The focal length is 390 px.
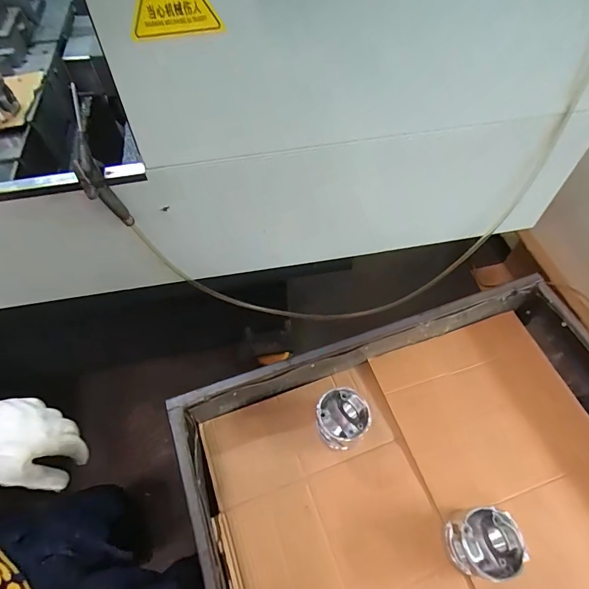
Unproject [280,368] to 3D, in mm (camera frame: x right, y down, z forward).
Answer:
(-25, 134, 705)

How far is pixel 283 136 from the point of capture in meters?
0.859

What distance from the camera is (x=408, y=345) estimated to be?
813mm

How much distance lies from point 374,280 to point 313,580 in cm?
61.8

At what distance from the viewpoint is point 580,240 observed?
3.953 ft

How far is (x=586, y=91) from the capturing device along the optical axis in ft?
2.014

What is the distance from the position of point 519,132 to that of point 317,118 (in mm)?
367

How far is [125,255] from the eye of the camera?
735mm

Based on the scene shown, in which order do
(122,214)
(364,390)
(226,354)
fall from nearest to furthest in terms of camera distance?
1. (122,214)
2. (364,390)
3. (226,354)

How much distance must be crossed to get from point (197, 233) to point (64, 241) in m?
0.228

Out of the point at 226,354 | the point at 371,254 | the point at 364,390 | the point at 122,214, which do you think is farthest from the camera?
the point at 226,354

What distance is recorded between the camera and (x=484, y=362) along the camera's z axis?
793mm

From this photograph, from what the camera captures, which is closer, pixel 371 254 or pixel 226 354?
pixel 371 254

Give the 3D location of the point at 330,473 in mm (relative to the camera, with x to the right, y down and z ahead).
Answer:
(65, 321, 693)

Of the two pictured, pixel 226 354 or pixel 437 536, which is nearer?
pixel 437 536

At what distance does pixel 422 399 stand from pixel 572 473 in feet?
0.902

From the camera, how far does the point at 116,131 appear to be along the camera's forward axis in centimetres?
104.5

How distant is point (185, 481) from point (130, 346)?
891 mm

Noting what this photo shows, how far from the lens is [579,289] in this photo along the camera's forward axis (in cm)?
120.7

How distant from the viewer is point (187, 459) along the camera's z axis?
2.036 ft

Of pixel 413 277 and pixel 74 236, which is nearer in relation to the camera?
pixel 74 236

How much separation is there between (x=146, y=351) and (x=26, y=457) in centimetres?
106.0

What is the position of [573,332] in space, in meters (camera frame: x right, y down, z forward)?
(0.539, 0.073, 0.748)
